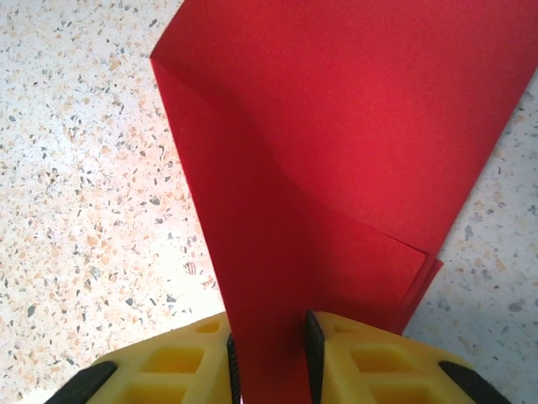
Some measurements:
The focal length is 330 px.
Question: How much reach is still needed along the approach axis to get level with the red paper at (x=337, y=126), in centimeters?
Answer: 4.3

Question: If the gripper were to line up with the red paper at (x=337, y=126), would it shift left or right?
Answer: right

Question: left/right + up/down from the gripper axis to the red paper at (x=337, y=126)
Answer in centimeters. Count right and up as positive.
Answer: 2.1, 4.7

